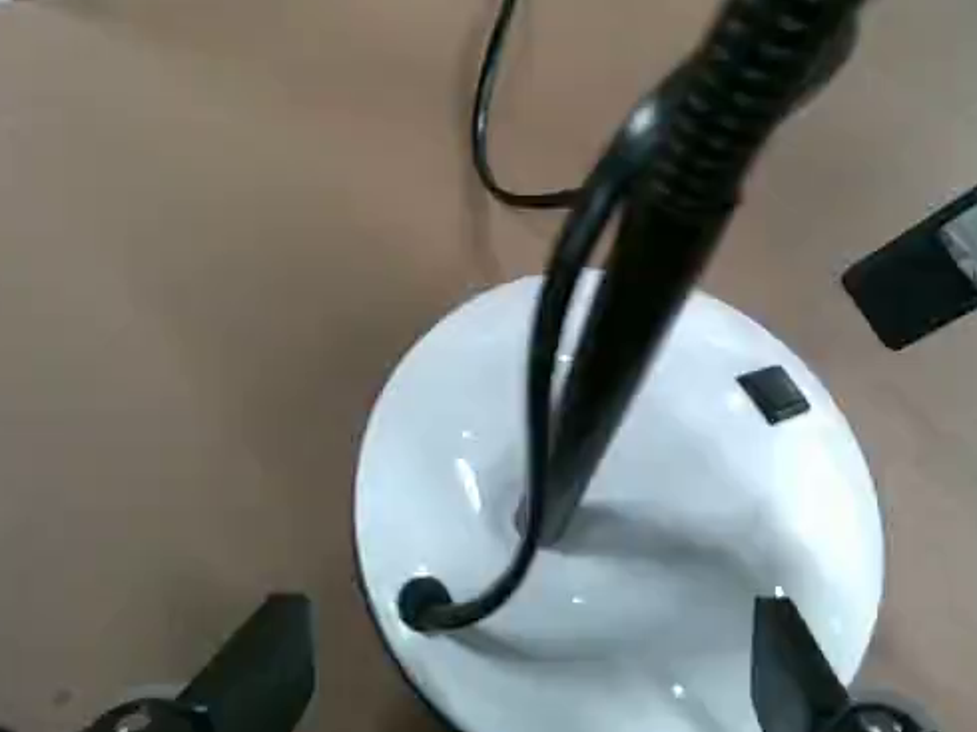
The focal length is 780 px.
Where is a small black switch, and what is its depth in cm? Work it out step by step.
Position in the image: (774, 391)
Edge pixels: (756, 369), (792, 417)
Size in pixels = √((792 − 756)² + (417 − 369)²) = 60 px
Real size ≈ 1.7 cm
Distance from the camera = focal length × real size / size in pixels = 780 × 1.7 / 60 = 22.1 cm
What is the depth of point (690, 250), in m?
0.09
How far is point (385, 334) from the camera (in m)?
0.22
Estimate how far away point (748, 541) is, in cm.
20.0
